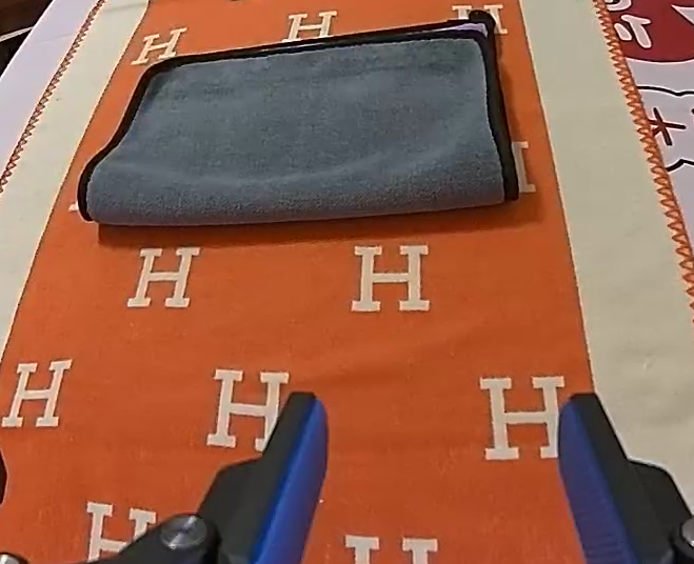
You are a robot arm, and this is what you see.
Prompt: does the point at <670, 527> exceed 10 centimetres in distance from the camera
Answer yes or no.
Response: No.

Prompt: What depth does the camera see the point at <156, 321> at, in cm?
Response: 39 centimetres.

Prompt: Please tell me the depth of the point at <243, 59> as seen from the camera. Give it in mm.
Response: 511 millimetres.

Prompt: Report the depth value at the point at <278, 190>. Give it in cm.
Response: 40 centimetres.

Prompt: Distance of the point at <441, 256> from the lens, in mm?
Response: 383 millimetres.

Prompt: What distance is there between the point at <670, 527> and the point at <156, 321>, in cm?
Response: 36 centimetres.

